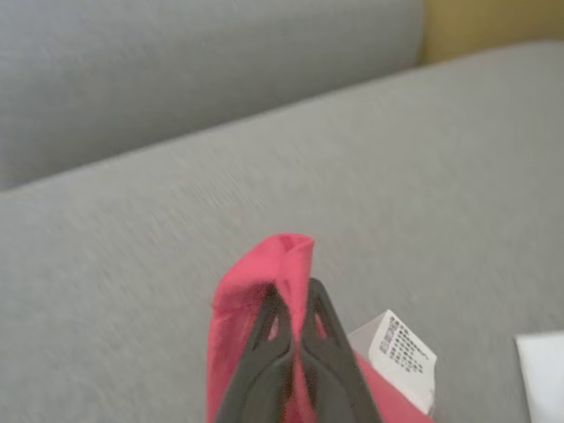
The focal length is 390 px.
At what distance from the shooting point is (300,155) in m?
0.276

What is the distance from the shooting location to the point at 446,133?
0.316 m

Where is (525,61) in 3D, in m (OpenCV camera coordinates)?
(0.277, -0.171, 0.442)

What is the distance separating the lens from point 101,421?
0.157 meters

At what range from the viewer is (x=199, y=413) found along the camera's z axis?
0.539 feet

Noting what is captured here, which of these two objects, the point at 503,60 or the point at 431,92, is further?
the point at 503,60

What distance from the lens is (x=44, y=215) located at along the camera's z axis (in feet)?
0.721

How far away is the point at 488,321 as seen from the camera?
0.707 ft

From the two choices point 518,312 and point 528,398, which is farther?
point 518,312

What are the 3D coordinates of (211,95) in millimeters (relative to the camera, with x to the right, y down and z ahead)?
(-73, -120, 419)

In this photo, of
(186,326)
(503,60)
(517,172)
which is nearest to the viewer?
(186,326)

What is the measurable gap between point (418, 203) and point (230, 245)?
0.429 ft

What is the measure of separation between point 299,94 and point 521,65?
0.825ft

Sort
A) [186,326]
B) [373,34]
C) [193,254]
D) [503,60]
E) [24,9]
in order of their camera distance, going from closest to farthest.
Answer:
[186,326], [193,254], [24,9], [503,60], [373,34]

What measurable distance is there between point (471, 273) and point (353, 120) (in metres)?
0.149

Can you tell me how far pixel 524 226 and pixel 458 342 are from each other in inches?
4.49

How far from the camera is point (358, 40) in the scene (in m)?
0.493

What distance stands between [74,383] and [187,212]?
0.107 meters

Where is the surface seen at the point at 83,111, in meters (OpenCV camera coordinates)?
(-0.179, -0.090, 0.362)

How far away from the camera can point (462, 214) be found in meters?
0.261

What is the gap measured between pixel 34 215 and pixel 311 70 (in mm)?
350

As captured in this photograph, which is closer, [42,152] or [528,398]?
[528,398]

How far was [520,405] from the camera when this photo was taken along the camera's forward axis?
19.1cm
